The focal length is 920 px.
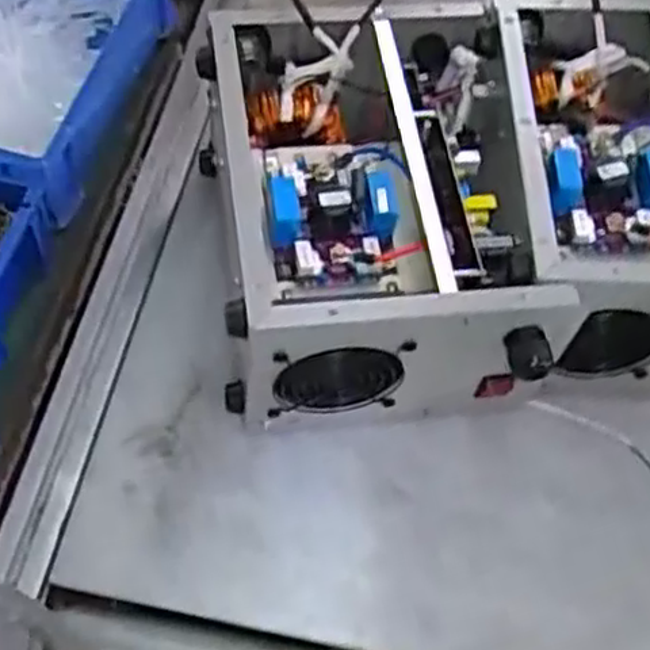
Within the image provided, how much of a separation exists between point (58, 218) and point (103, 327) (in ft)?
0.306

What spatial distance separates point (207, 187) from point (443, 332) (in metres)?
0.300

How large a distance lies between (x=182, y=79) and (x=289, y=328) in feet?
1.258

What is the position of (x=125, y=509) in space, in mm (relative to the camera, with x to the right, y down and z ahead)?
(-140, 129, 633)

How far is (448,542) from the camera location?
64.0cm

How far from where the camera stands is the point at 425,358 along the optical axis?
60.2 cm

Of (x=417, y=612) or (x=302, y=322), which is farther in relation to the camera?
(x=417, y=612)

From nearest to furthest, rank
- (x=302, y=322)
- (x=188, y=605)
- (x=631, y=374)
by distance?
(x=302, y=322) < (x=188, y=605) < (x=631, y=374)

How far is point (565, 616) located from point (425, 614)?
96 mm

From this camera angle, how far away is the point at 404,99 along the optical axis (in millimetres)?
643

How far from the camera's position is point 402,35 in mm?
701

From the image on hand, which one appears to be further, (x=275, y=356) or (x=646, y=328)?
(x=646, y=328)

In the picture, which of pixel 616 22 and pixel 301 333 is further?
pixel 616 22

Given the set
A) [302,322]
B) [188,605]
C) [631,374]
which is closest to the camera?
[302,322]

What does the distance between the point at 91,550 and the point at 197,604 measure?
0.266ft

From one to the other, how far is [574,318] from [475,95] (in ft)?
0.740

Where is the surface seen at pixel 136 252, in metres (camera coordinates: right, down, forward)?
(-0.159, -0.060, 0.767)

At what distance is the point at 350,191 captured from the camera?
1.992 feet

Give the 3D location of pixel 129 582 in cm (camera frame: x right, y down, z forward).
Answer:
(-13.3, 17.5, 61.3)

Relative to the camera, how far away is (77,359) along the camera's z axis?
2.327ft

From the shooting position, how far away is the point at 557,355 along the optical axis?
0.620m

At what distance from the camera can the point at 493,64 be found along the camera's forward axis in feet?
2.363

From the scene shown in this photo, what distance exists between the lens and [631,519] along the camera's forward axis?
0.657 metres
